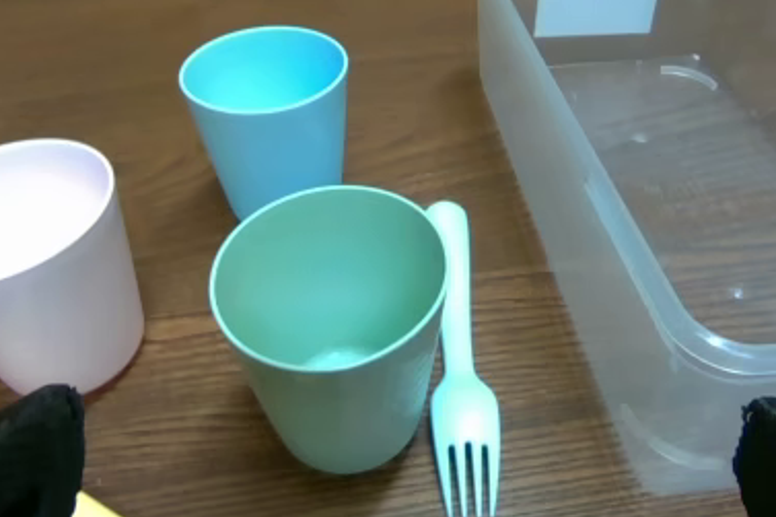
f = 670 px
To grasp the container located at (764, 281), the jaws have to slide right.
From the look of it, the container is 31 cm from the camera.
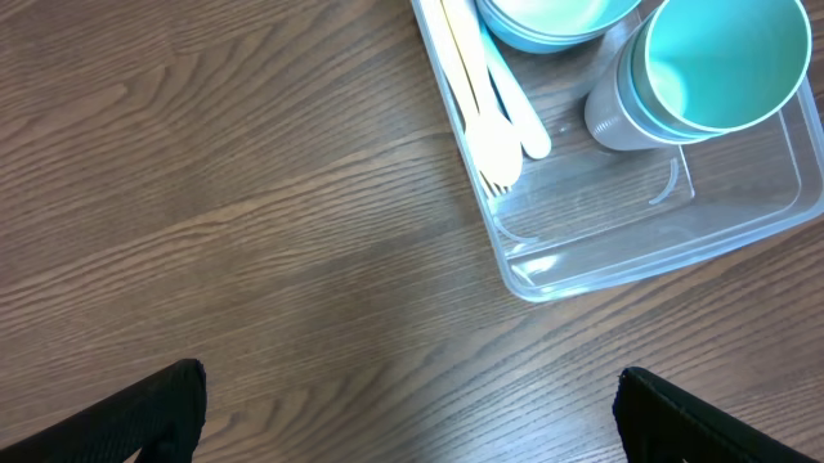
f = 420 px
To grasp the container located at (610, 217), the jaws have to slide right.
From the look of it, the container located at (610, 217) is 32 cm from the camera.
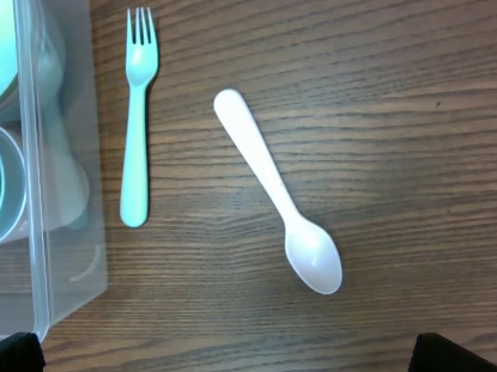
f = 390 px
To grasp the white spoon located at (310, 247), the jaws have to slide right.
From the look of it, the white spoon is 27 cm from the camera.
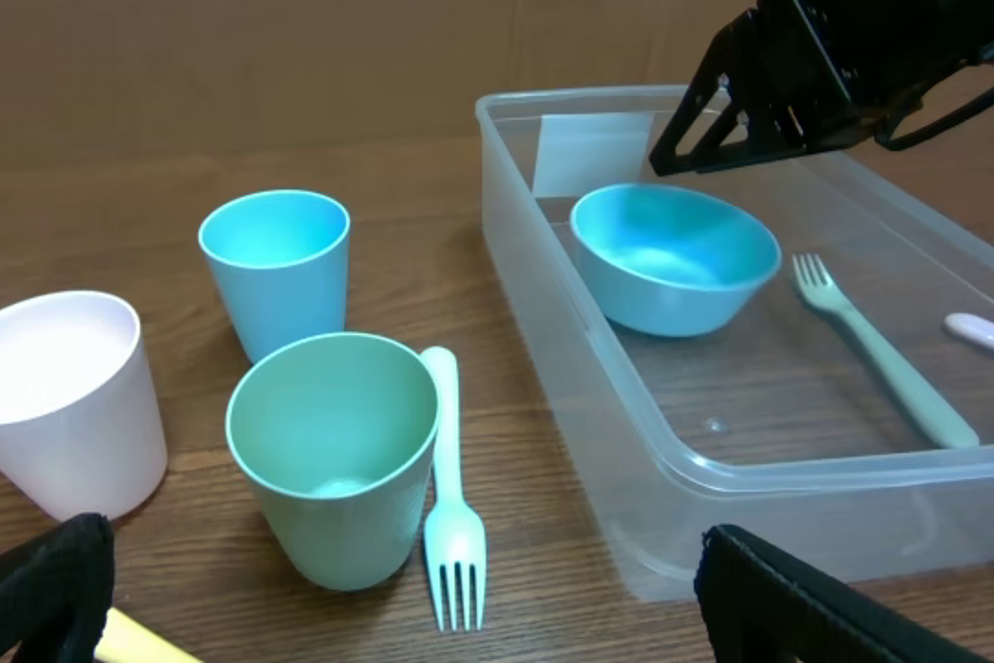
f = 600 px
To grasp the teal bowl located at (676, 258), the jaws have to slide right.
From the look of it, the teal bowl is 40 cm from the camera.
